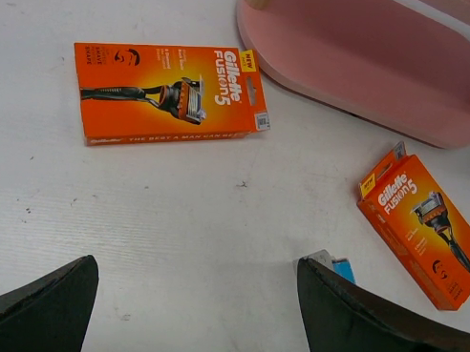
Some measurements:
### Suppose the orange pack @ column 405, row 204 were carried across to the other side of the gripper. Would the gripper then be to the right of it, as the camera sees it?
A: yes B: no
A

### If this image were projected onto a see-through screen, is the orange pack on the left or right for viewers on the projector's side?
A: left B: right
B

